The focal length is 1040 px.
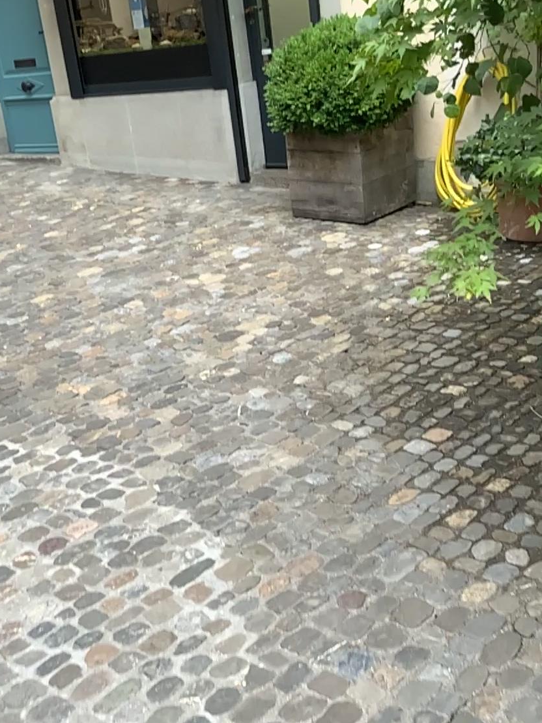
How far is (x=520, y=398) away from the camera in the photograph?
3838 mm

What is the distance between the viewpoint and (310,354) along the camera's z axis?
14.6 ft

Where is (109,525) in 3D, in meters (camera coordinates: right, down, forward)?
(-0.50, 0.51, 3.23)

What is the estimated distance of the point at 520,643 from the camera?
2.49 m

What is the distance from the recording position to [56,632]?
272cm

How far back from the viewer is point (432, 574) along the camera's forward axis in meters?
2.81

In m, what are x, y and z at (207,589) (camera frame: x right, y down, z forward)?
(-0.17, 0.63, 2.84)

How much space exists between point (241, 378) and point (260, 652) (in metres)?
1.85

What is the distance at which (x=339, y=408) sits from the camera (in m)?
3.90

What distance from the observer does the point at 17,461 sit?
12.2ft

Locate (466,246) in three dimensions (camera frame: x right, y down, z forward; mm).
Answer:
(400, -233, 2150)

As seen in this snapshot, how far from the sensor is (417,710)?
2294mm

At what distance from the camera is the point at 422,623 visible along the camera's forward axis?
2.60 meters
